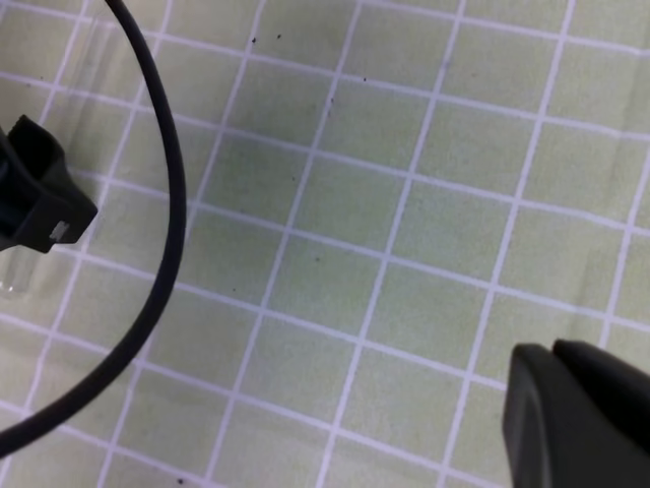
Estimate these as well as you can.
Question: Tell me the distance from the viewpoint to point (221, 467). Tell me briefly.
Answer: 28.0 cm.

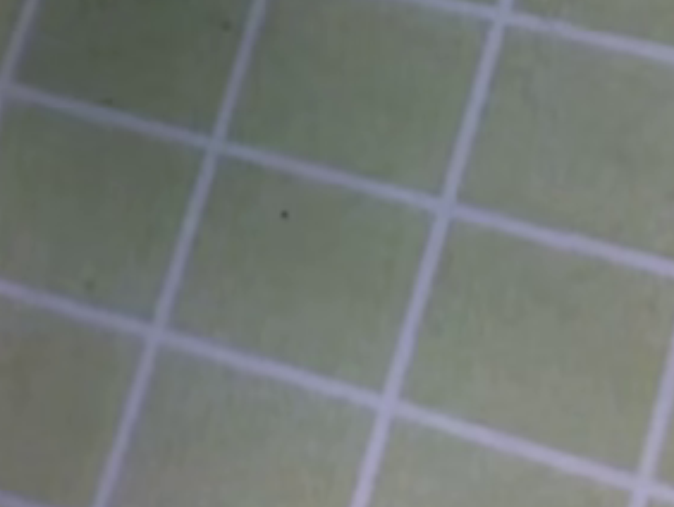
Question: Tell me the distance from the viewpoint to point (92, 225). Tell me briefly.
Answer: 29.5 cm.

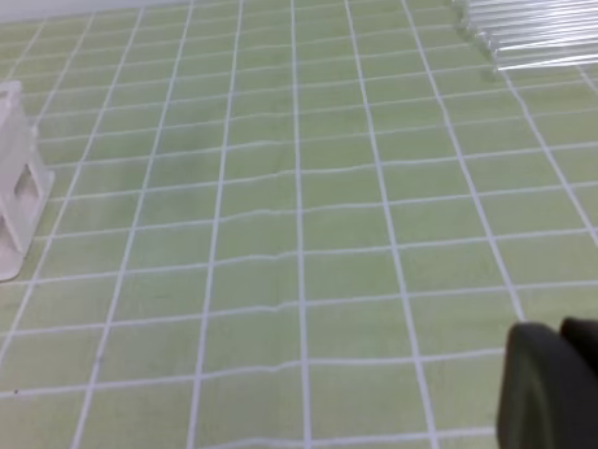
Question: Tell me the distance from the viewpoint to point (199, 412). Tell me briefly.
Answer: 32.8 cm.

